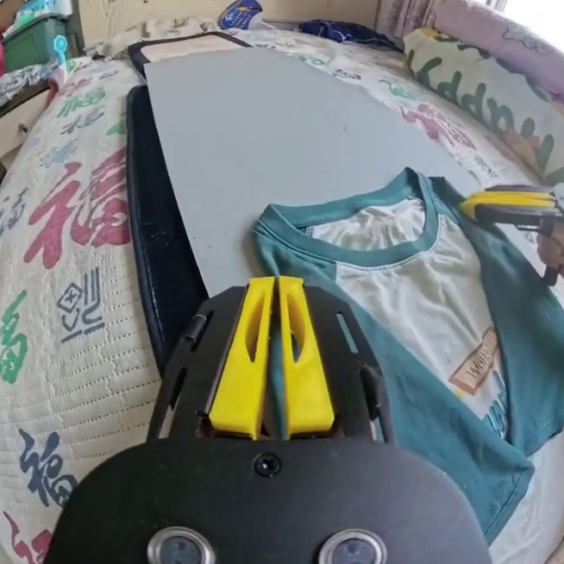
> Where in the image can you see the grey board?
(261, 137)
